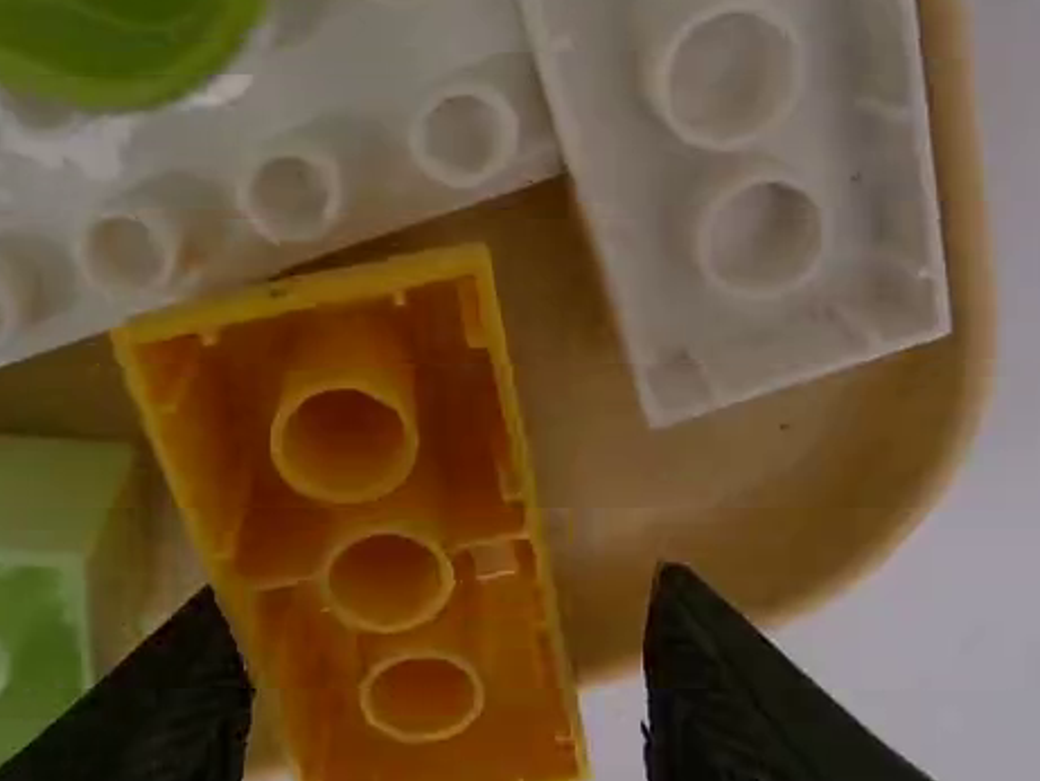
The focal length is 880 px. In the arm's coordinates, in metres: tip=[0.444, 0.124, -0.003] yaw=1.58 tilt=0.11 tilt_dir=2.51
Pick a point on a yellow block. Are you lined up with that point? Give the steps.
Yellow block: pixel (481, 630)
Spot straight below the gripper: (448, 619)
Error right in the image ~ 0.004 m
Error up in the image ~ -0.001 m
Image right, in the arm's axes = (cos(yaw), sin(yaw)) = (cos(1.58), sin(1.58)) = (-0.009, 1.000)
Image up, in the arm's axes = (-sin(yaw), cos(yaw)) = (-1.000, -0.009)
Move = error right * image right + error up * image up = 0.004 * (-0.009, 1.000) + (-0.001) * (-1.000, -0.009) = (0.001, 0.004) m
New position = tip + move = (0.444, 0.124) + (0.001, 0.004) = (0.445, 0.128) m
Length of the move = sqrt(0.001**2 + 0.004**2) = 0.004 m
Lined up (within 0.02 m)? 0.004 < 0.02, so yes
